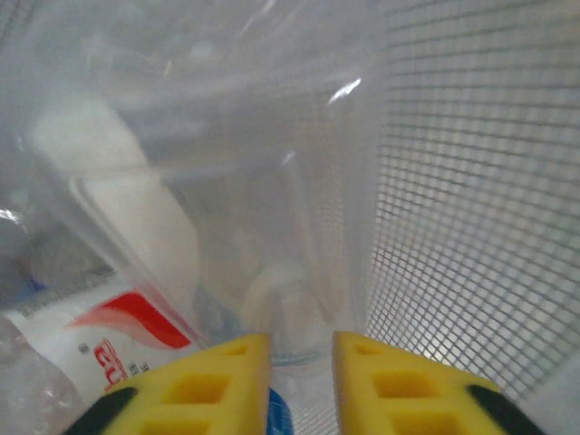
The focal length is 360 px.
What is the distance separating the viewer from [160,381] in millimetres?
67

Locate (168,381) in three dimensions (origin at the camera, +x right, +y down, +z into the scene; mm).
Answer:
(-24, 32, 68)

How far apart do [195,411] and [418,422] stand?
3.7 cm

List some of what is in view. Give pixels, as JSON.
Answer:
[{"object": "clear plastic bottle", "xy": [283, 304]}, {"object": "white-and-red labelled bottle", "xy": [109, 335]}]

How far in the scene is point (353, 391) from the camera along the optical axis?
0.07 metres

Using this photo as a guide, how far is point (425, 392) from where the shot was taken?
0.224 ft

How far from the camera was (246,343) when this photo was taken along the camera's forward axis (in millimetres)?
83

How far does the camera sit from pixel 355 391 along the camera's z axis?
0.07m

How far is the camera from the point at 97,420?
55 millimetres

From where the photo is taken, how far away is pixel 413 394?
0.07 metres

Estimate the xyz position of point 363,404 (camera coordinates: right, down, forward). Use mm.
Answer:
(12, 32, 60)

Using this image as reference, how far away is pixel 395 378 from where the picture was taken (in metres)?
0.07

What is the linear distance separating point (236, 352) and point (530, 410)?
1.187 ft
